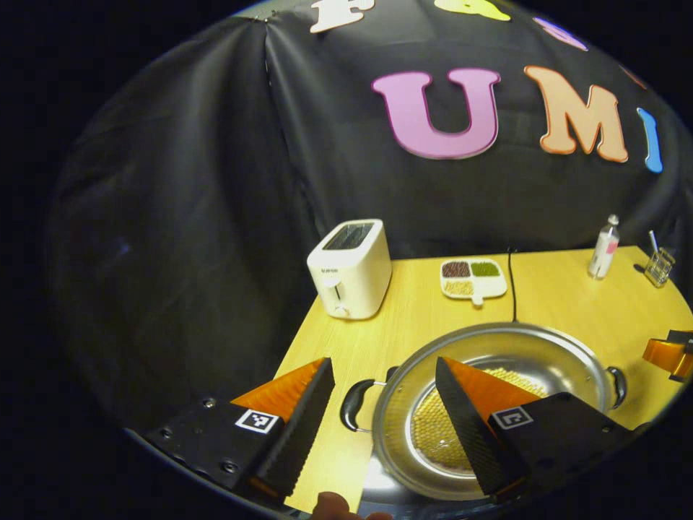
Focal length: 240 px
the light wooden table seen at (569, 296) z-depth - 34.0 centimetres
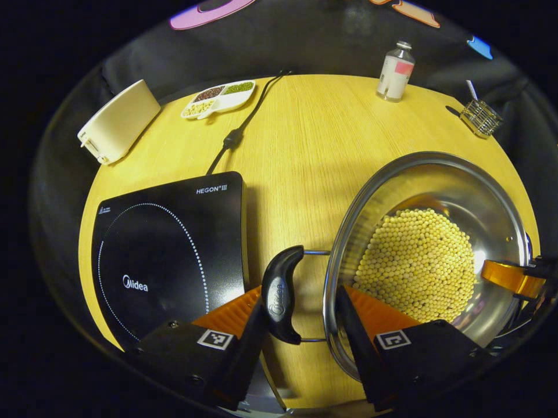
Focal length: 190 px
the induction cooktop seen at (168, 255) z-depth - 14.6 centimetres
